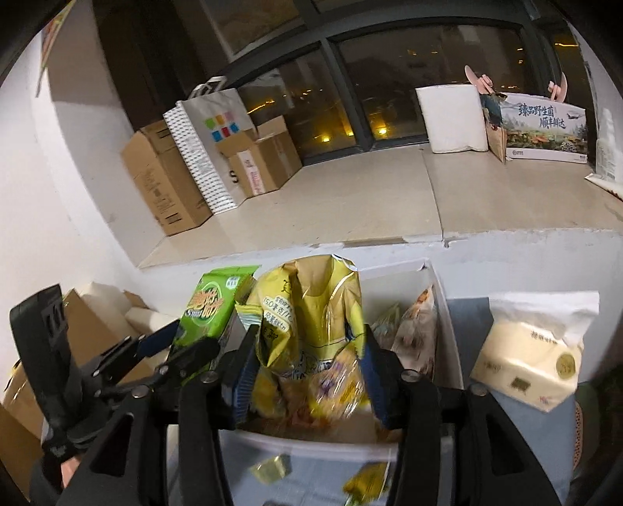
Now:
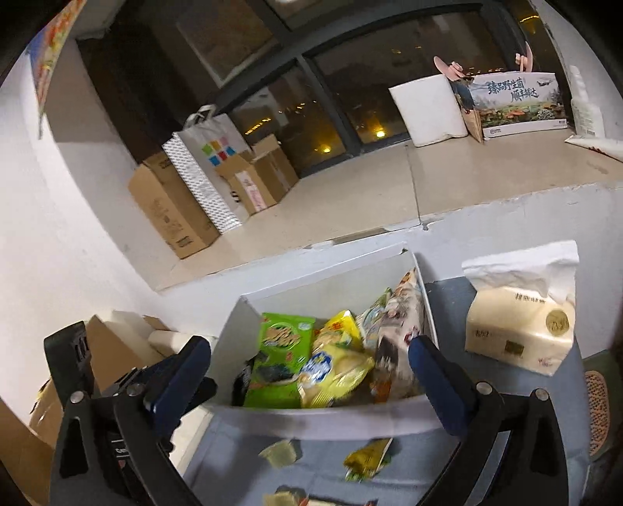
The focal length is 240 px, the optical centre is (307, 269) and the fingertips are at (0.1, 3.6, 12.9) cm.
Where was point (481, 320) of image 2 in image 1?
[494, 354]
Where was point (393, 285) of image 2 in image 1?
[404, 300]
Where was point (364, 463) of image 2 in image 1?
[365, 490]
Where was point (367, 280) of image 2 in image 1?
[378, 290]
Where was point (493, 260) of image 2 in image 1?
[520, 298]
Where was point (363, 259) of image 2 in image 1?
[379, 270]
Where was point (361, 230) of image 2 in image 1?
[377, 236]
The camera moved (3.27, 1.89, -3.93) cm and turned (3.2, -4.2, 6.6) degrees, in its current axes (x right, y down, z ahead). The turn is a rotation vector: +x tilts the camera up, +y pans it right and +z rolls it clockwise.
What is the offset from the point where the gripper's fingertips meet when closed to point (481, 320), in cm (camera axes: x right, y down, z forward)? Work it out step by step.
Same point in image 1: (494, 354)
Lens distortion: too large to triangulate
Depth ≈ 19.6 cm
Right of the camera ≈ 18.0 cm
Down from the camera ≈ 5.3 cm
From the fingertips = (right, down, depth) - fingertips = (18.0, 5.3, 19.6) - (0.1, 3.6, 12.9) = (17.9, 1.7, 6.7) cm
Would closing now pinch that exact spot? no
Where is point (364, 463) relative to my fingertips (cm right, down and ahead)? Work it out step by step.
Same point in image 1: (365, 490)
Lens distortion: too large to triangulate
Depth ≈ 16.8 cm
Right of the camera ≈ 5.5 cm
Down from the camera ≈ 18.5 cm
From the fingertips = (right, down, depth) - fingertips = (5.5, 18.5, 16.8) - (0.1, 3.6, 12.9) = (5.4, 14.9, 3.9) cm
Would closing now pinch that exact spot? no
